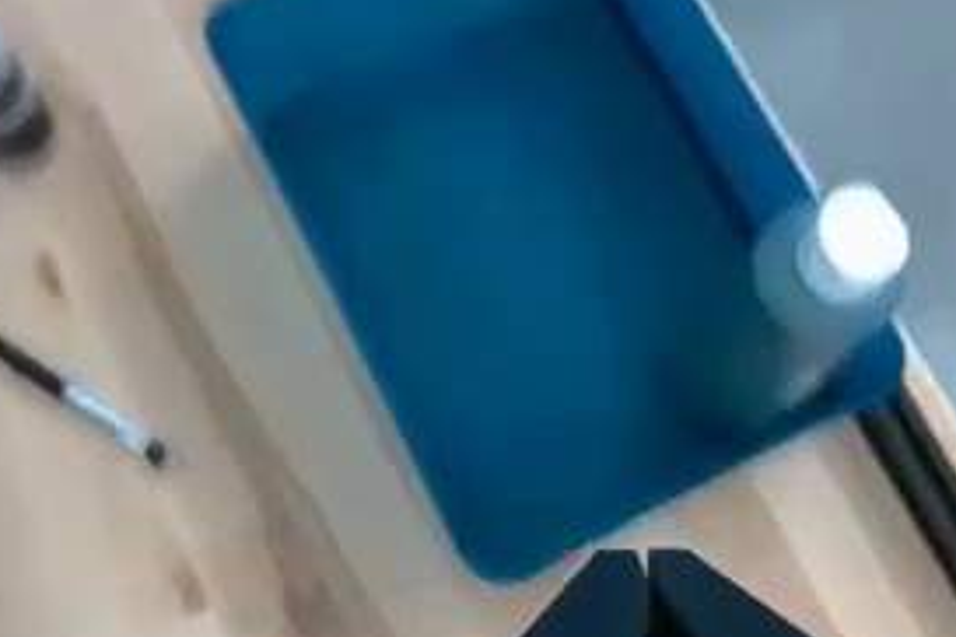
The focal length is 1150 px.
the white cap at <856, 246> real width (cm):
3.3
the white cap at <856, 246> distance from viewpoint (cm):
33.0
